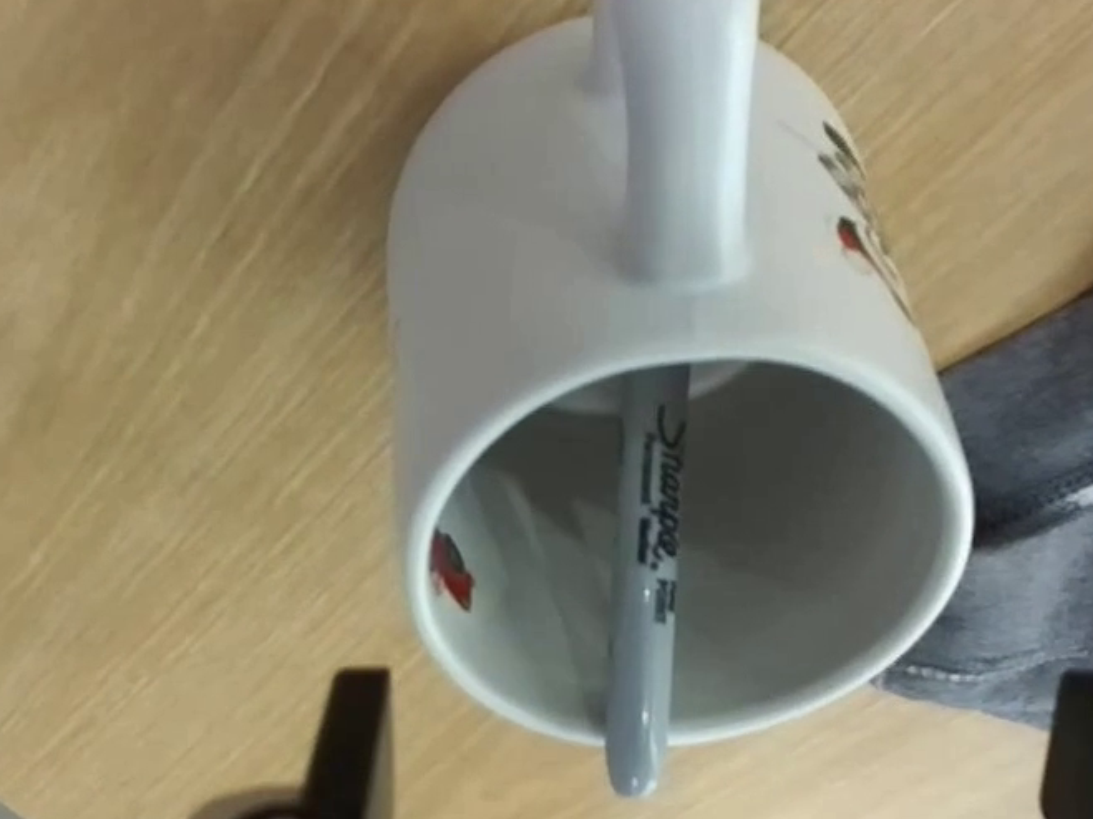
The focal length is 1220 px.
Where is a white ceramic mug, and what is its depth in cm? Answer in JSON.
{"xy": [544, 292], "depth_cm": 17.1}
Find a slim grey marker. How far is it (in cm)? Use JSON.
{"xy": [644, 592], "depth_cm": 20.8}
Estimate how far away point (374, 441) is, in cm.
30.4
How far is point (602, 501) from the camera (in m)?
0.241
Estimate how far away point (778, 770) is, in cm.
40.5
